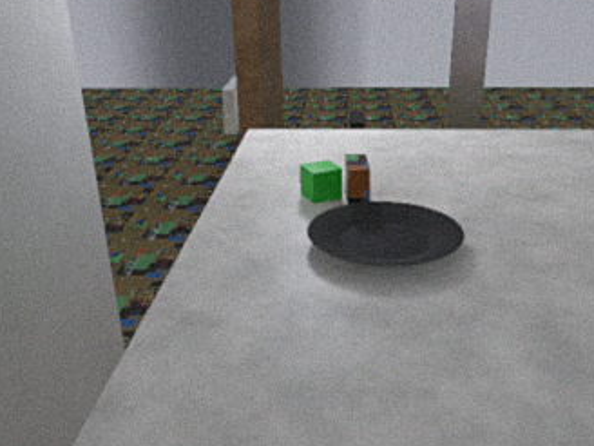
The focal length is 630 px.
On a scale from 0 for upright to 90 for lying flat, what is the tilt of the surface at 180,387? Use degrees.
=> 90
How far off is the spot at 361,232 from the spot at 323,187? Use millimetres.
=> 128
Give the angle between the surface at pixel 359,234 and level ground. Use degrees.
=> 1
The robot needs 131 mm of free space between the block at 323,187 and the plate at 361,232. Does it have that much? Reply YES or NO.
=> NO
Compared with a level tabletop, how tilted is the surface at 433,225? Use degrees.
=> 19
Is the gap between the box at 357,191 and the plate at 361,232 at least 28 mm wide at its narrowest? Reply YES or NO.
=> NO
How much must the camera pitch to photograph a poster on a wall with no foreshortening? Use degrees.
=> 24
